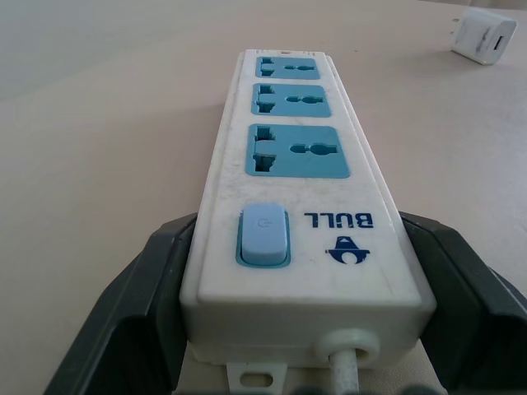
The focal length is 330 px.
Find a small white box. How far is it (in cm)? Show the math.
Location: (484, 38)
Endpoints: (459, 24), (506, 45)
Span in the image = √((506 - 459)² + (45 - 24)²) = 51 px
Actual span ≈ 4.3 cm
Distance = focal length × actual span / span in the image = 330 × 4.3 / 51 = 27.8 cm
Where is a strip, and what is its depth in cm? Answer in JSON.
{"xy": [297, 157], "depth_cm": 10.5}
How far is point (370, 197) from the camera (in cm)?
9.1
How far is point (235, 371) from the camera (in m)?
0.09
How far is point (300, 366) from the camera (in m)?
0.09
